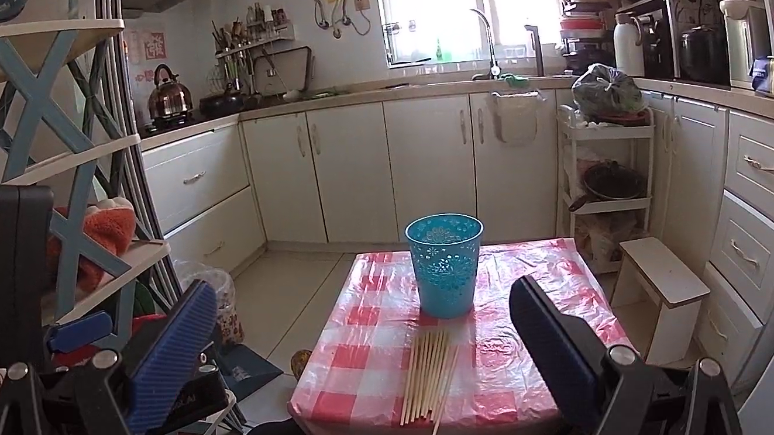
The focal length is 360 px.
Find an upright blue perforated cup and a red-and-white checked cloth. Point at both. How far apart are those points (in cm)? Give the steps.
Upright blue perforated cup: pixel (444, 265), depth ~ 55.9 cm
Red-and-white checked cloth: pixel (510, 376), depth ~ 42.9 cm
Gap across the image ~ 16.5 cm
Depth gap = 55.9 - 42.9 = 13.0 cm
Distance = sqrt(gap across the image**2 + depth gap**2) = sqrt(16.5**2 + 13.0**2) = 21.0 cm
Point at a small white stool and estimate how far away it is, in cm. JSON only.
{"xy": [662, 276], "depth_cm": 73.6}
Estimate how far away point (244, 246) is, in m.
1.734
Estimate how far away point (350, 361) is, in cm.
52.0
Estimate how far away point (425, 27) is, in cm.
193.4
